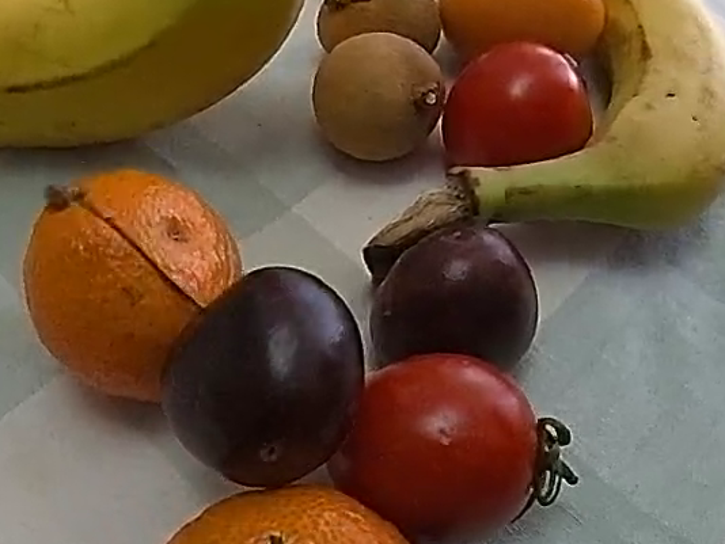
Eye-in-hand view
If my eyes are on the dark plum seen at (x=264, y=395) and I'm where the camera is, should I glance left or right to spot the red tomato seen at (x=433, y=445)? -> Right
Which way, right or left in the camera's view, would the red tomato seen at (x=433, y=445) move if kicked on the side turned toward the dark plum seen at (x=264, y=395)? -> Right
